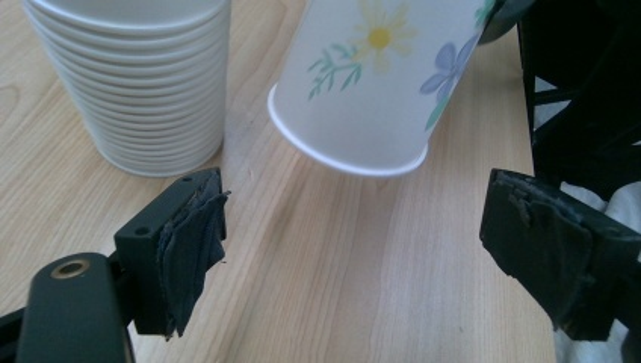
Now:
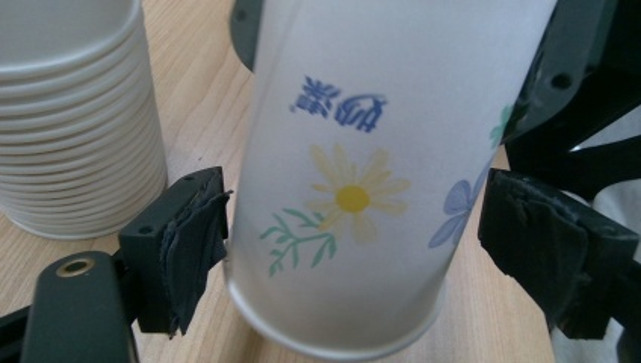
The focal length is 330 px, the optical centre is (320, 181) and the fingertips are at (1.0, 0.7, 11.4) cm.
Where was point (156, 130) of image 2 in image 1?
[224, 92]
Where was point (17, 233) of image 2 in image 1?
[107, 166]
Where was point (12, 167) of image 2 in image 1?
[111, 104]
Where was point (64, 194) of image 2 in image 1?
[149, 135]
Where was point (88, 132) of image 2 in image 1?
[176, 85]
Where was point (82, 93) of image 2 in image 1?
[176, 53]
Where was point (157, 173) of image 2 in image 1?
[219, 128]
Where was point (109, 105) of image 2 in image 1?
[197, 65]
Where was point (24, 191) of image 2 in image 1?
[117, 127]
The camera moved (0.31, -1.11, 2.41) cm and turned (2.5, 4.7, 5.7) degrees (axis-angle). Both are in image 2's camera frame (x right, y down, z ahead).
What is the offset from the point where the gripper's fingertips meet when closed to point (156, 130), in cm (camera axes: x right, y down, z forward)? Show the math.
Same point in image 1: (224, 92)
Lens distortion: small
With the camera's turn undone = (224, 92) rotated by (-2.5, -4.7, -5.7) degrees = (187, 116)
Parallax in x = 187 - 156 = 31 px
Pixels from centre = 187 - 320 = -133 px
Depth = (focal length × move right - pixels from centre × move ahead) / parallax = (330 × 0.31 - (-133) × 2.41) / 31 = (102.3 - (-320.53)) / 31 = 422.83 / 31 = 13.6 cm
Right of the camera = (x - centre x) × depth / focal length = (156 - 320) × 13.6 / 330 = -6.8 cm
Down from the camera = (y - centre y) × depth / focal length = (130 - 181) × 13.6 / 330 = -2.1 cm
Offset = (right, down, depth) - fingertips = (-6.8, -2.1, 13.6) - (1.0, 0.7, 11.4) = (-7.8, -2.8, 2.2) cm
Is that point where the fingertips would close? no
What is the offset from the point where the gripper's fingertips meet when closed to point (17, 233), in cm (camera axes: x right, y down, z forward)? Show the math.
Same point in image 1: (107, 166)
Lens distortion: small
With the camera's turn undone = (107, 166) rotated by (-2.5, -4.7, -5.7) degrees = (67, 204)
Parallax in x = 67 - 17 = 50 px
Pixels from centre = 67 - 320 = -253 px
Depth = (focal length × move right - pixels from centre × move ahead) / parallax = (330 × 0.31 - (-253) × 2.41) / 50 = (102.3 - (-609.73)) / 50 = 712.03 / 50 = 14.2 cm
Right of the camera ≈ -13.2 cm
Down from the camera ≈ 2.3 cm
Offset = (right, down, depth) - fingertips = (-13.2, 2.3, 14.2) - (1.0, 0.7, 11.4) = (-14.2, 1.6, 2.8) cm
Is that point where the fingertips would close? no
